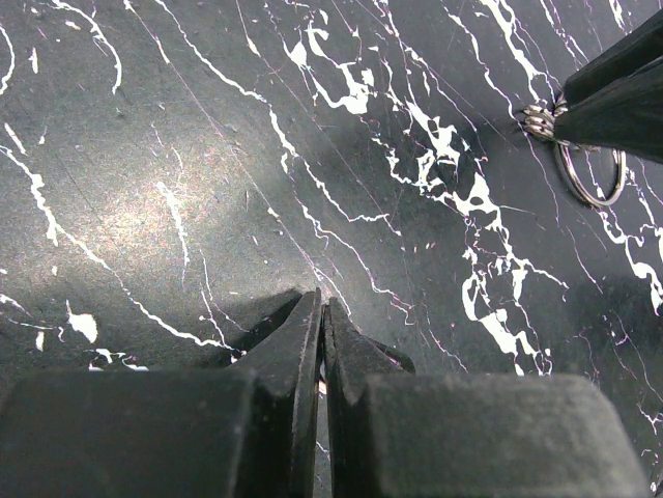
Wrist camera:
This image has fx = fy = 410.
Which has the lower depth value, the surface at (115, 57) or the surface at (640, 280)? The surface at (115, 57)
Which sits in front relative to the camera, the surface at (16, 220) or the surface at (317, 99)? The surface at (16, 220)
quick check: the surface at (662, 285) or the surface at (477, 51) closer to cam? The surface at (477, 51)
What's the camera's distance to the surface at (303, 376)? 79 mm
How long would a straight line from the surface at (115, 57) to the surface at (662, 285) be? 376 mm
